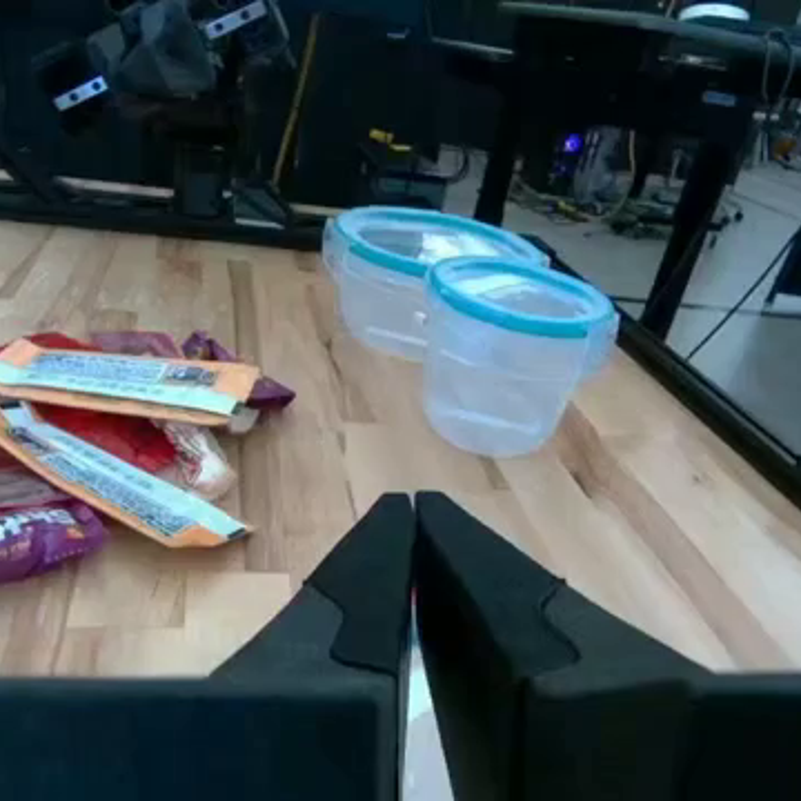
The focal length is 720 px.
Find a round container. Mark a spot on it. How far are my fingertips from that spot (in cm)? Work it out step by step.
Where the fingertips would meet: at (412, 526), depth ~ 10.9 cm
Round container: at (521, 325), depth ~ 36.6 cm
Ahead = object depth - fingertip depth = 36.6 - 10.9 = 25.7 cm
Right of the fingertips ~ 8.1 cm
Down from the fingertips ~ -5.8 cm
Distance = sqrt(ahead**2 + right**2 + down**2) = sqrt(25.7**2 + 8.1**2 + (-5.8)**2) = 27.6 cm
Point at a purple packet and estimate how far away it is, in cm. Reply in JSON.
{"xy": [3, 546], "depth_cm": 28.8}
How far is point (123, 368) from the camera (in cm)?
40.6
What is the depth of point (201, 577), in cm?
31.1
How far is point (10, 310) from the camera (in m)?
0.511
